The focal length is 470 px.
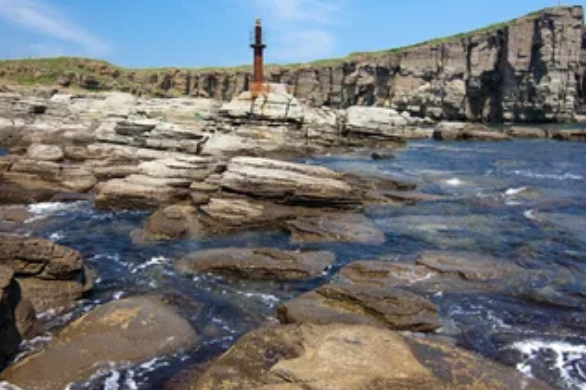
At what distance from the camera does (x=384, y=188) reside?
24.0 metres

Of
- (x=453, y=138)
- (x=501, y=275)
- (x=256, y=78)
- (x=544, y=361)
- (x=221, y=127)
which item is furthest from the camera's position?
(x=453, y=138)

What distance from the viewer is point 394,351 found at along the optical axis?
6588 mm

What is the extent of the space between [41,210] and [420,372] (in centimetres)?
1773

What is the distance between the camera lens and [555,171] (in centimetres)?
3377

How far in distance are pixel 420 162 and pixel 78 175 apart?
26234 millimetres

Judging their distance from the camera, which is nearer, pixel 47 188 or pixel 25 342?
pixel 25 342

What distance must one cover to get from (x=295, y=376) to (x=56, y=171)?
21.8 meters

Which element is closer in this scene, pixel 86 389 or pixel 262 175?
pixel 86 389

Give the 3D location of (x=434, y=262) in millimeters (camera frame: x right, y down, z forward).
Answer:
(3663, 1776, 12534)

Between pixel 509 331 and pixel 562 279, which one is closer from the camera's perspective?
pixel 509 331

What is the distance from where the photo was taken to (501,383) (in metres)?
6.16

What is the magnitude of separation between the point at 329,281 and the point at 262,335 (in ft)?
15.0

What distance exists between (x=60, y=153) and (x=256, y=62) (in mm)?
30516

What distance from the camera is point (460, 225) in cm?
1733

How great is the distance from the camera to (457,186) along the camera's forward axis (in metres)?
26.8

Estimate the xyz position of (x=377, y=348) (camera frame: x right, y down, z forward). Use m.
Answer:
(1.16, 2.13, 6.63)

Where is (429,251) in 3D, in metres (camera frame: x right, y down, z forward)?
(3.84, 1.62, 13.69)

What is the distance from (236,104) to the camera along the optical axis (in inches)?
1888

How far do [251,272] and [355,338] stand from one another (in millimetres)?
5406

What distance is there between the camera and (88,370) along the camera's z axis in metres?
7.10

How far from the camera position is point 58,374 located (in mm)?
6956

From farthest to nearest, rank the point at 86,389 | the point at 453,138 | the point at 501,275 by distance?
the point at 453,138
the point at 501,275
the point at 86,389
